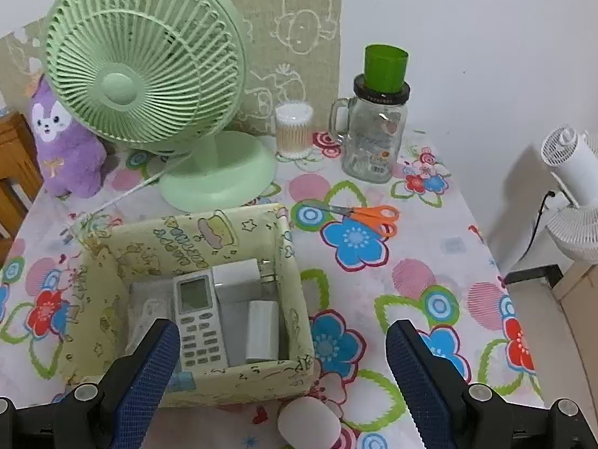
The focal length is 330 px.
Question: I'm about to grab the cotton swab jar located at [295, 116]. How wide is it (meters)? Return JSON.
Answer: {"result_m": 0.052}

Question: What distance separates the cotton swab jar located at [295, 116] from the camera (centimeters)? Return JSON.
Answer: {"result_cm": 44.9}

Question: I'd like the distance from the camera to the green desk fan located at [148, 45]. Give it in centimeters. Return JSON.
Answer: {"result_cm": 21.6}

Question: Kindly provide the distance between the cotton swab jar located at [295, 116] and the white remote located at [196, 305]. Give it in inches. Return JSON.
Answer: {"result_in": 11.4}

